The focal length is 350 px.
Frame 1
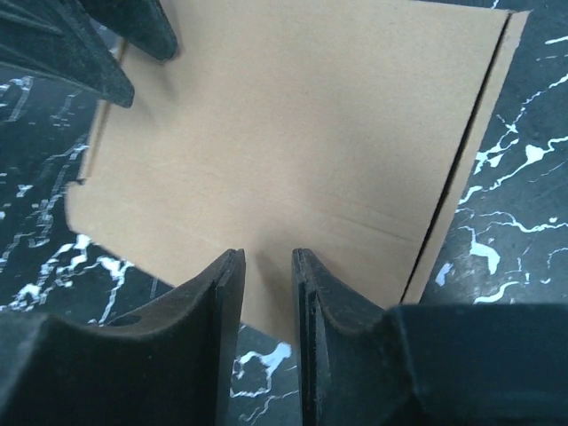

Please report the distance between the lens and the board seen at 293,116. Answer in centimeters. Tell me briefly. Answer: Depth: 16.5 cm.
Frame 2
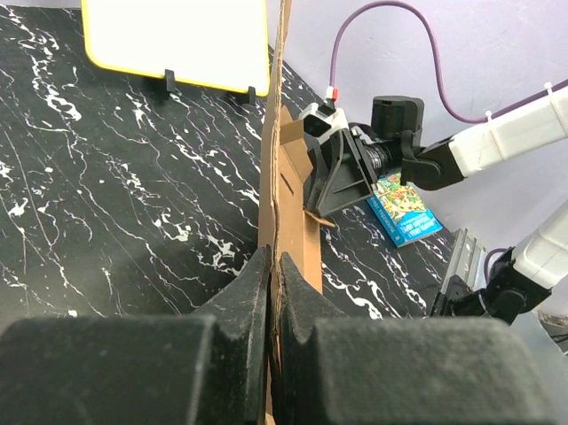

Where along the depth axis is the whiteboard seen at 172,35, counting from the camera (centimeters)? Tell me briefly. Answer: I'd say 49.5 cm.
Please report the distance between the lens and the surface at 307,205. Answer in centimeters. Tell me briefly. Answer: The camera is 43.3 cm from the surface at 307,205.
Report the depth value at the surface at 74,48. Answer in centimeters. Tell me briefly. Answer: I'd say 46.2 cm.
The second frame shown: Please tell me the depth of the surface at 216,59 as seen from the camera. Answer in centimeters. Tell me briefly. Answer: Depth: 54.4 cm.
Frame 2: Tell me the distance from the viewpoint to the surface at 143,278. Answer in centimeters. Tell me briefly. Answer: 33.5 cm.
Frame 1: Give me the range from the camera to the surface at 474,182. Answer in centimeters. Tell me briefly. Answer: Looks like 16.4 cm.
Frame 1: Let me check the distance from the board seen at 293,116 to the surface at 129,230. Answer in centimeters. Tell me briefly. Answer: Roughly 11.1 cm.
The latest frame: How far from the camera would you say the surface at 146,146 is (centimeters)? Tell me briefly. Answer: 43.2 cm.
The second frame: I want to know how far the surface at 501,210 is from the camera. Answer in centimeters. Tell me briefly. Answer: Looks like 73.8 cm.
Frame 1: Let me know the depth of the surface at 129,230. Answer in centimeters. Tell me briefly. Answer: The surface at 129,230 sits about 19.7 cm away.
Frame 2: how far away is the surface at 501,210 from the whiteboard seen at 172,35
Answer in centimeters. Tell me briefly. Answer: The distance is about 72.1 cm.
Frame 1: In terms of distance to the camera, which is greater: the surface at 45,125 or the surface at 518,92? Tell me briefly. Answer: I think the surface at 45,125.
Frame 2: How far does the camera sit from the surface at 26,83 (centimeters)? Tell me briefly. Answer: It's roughly 39.1 cm from the lens.
